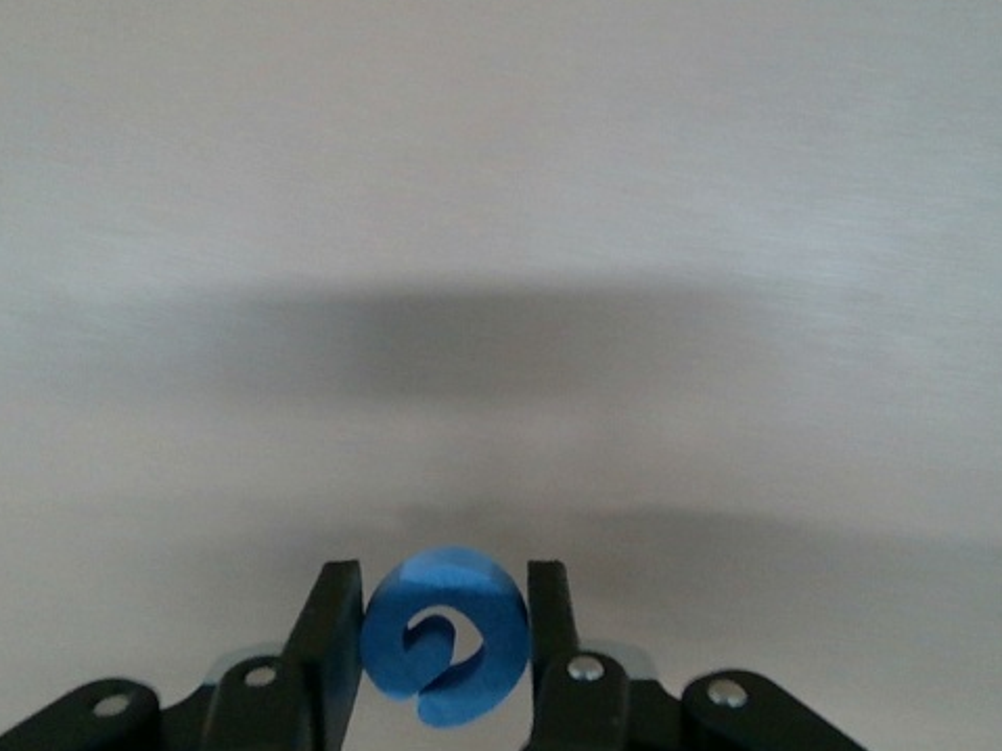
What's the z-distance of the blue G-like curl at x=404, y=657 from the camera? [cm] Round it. ~14 cm
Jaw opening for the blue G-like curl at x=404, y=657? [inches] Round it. ~1 in
